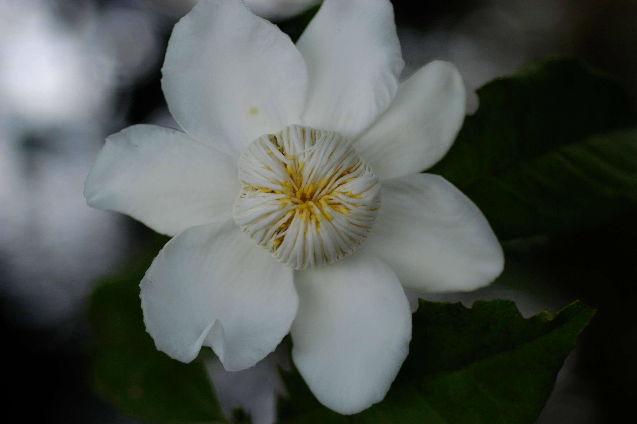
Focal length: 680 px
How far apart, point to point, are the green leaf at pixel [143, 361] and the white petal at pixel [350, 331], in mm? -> 72
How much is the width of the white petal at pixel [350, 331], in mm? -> 20
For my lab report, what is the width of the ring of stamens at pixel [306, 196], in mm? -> 25
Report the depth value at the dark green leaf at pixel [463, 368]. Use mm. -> 120
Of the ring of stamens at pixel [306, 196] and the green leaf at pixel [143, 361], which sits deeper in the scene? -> green leaf
